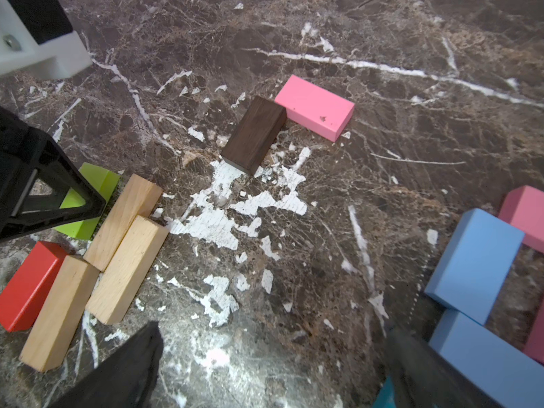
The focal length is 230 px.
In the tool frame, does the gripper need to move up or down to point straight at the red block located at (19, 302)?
Move down.
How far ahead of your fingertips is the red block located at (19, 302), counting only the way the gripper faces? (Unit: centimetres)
Roughly 6.7 cm.
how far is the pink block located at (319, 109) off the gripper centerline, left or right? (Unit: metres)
Probably 0.036 m right.
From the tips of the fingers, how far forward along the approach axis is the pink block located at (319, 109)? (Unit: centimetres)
13.6 cm forward.
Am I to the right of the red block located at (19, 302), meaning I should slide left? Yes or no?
Yes.
